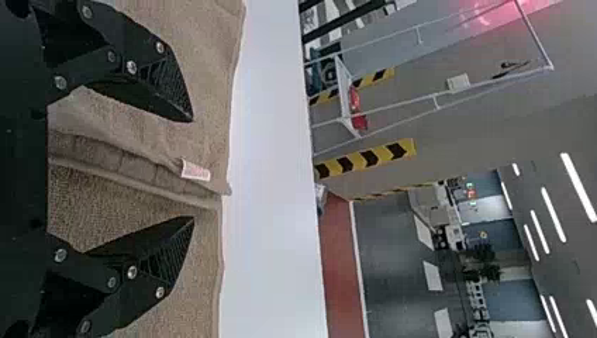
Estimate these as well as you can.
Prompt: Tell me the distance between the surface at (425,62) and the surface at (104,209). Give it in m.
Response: Looks like 2.36 m.

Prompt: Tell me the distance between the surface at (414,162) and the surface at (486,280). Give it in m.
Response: Looks like 11.67 m.

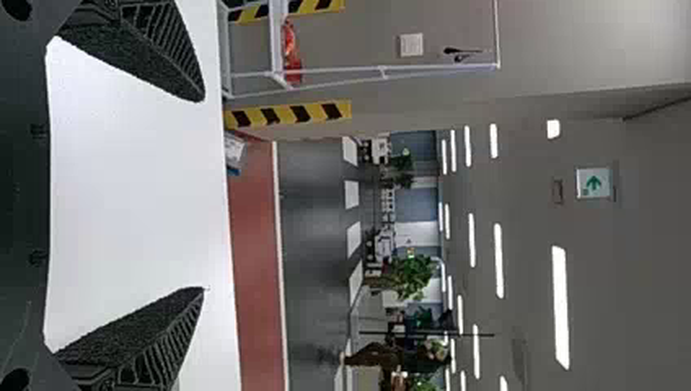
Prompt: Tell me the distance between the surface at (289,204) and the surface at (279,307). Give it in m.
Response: Looks like 0.96 m.

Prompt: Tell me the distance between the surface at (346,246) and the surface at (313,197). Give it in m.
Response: Looks like 2.27 m.

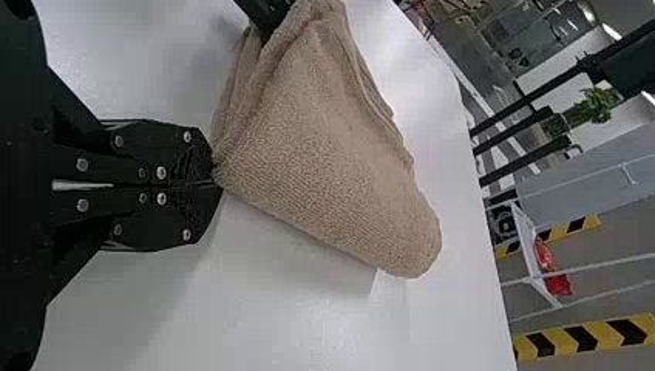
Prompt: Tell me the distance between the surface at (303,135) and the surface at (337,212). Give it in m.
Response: Looks like 0.05 m.

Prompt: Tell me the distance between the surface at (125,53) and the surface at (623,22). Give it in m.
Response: Looks like 8.75 m.

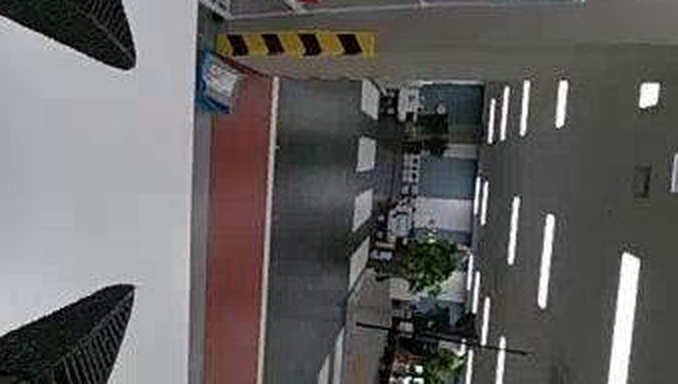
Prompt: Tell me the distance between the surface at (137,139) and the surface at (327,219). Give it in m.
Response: Looks like 4.53 m.

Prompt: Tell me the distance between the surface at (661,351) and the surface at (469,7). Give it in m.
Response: Looks like 2.80 m.

